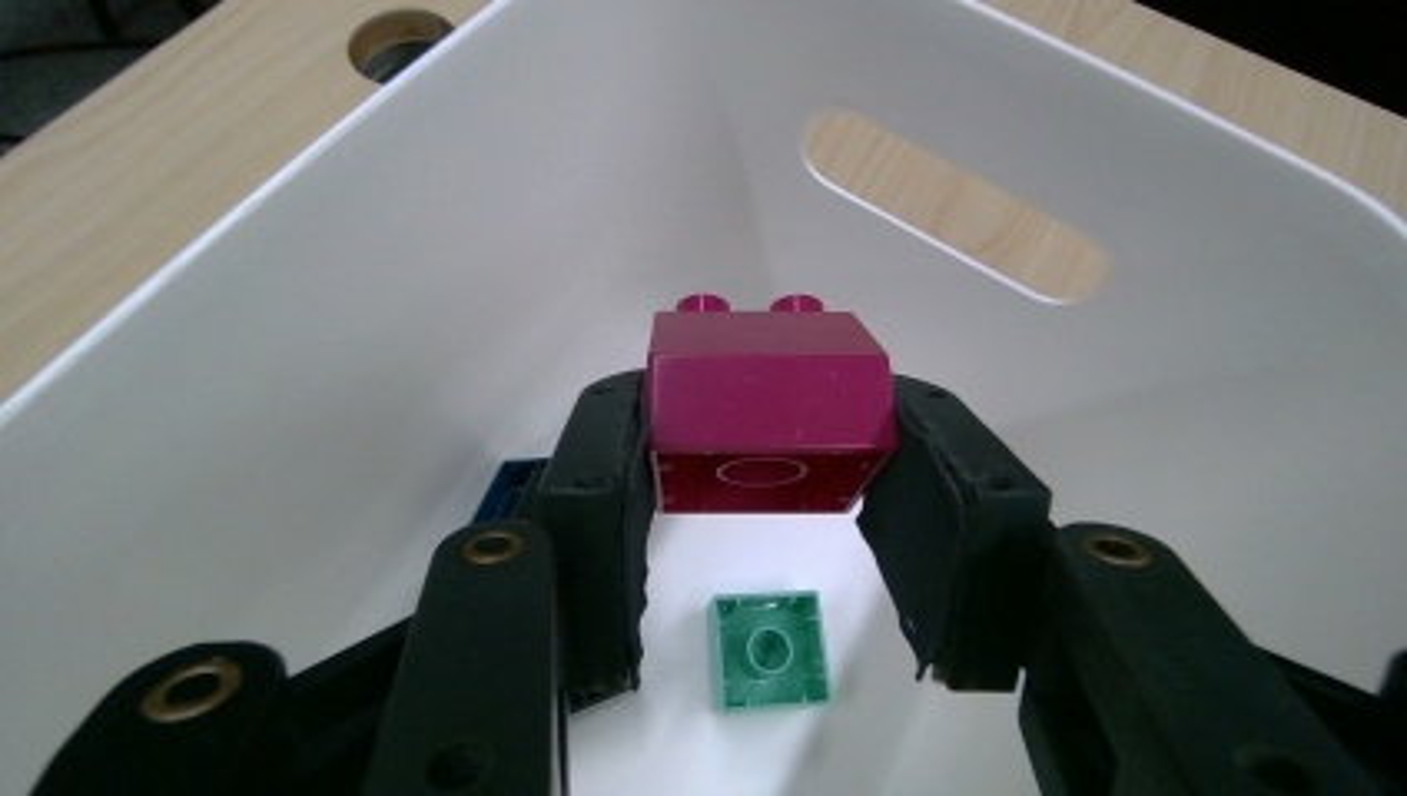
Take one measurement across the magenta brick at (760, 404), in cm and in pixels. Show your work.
Real size ≈ 3.2 cm
Endpoints: (648, 404), (894, 404)
Size in the image = 894 - 648 = 246 px
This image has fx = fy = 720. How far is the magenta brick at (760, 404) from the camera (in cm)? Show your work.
Distance from the camera = focal length · real size / size in the image = 720 · 3.2 / 246 = 9.4 cm
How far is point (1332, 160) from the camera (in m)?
0.344
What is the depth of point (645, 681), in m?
0.219
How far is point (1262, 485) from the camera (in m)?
0.149
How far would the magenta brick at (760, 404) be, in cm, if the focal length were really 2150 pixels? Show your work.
Distance from the camera = focal length · real size / size in the image = 2150 · 3.2 / 246 = 28.0 cm
